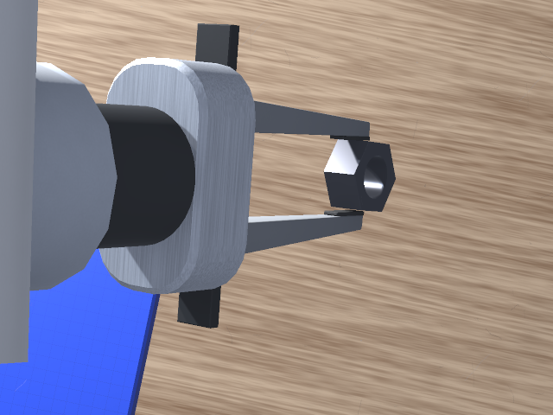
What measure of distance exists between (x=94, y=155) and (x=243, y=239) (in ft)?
0.340

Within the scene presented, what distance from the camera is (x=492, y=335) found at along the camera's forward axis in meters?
1.549

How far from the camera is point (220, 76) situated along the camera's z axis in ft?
1.732

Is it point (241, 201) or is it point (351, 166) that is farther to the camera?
point (351, 166)

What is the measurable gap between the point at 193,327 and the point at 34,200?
3.712 feet

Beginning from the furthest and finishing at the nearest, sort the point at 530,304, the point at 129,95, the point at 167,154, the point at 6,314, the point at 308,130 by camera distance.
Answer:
the point at 530,304 > the point at 308,130 > the point at 129,95 > the point at 167,154 > the point at 6,314

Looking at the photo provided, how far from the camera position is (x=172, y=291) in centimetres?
52.6

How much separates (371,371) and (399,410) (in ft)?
0.173

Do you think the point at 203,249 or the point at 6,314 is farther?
the point at 203,249

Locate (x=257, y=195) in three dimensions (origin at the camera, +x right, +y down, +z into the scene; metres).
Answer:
(-0.022, -0.013, 1.563)

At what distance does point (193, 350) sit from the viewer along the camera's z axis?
155.0 centimetres

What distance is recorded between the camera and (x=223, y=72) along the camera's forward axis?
53.3 centimetres

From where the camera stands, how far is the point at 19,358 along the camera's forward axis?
1.351ft

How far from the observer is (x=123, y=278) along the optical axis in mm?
536

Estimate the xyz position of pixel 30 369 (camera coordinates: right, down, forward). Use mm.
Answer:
(-155, 102, 876)

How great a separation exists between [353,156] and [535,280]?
0.958 meters

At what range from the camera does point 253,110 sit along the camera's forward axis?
536mm
